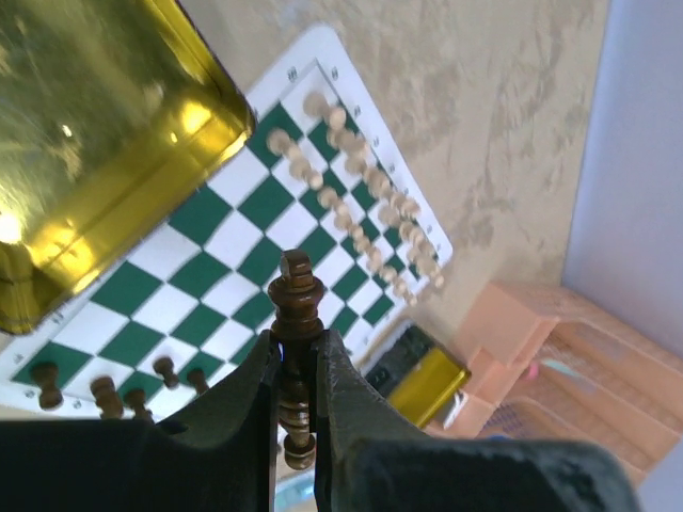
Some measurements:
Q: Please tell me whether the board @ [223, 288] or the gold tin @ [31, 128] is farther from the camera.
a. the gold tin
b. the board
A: b. the board
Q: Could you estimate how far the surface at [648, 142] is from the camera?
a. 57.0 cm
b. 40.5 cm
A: a. 57.0 cm
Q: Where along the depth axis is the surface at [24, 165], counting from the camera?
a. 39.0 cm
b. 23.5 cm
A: b. 23.5 cm
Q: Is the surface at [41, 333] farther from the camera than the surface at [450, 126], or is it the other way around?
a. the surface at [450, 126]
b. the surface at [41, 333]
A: a. the surface at [450, 126]
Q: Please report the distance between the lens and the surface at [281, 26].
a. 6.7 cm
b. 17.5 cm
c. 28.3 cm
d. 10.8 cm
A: c. 28.3 cm
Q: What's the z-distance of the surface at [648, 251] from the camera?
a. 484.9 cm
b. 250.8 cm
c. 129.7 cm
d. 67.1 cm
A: d. 67.1 cm
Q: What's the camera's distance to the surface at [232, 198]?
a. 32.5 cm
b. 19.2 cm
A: a. 32.5 cm
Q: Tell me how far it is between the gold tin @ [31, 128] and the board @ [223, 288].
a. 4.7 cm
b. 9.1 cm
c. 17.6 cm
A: c. 17.6 cm
